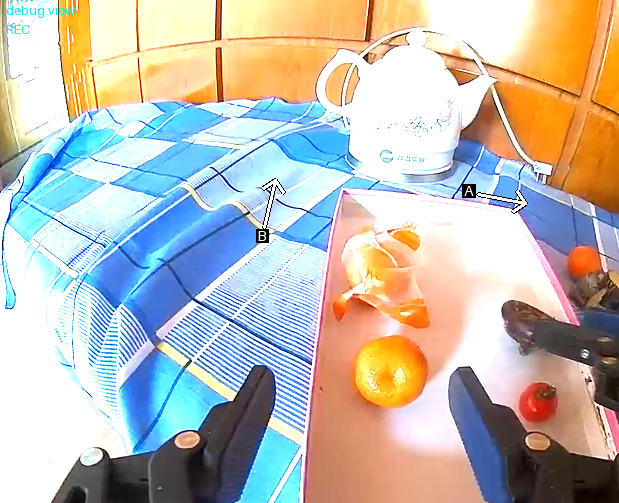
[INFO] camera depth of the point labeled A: 15.2 inches
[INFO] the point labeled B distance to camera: 16.3 inches
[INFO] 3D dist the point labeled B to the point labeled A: 12.7 inches
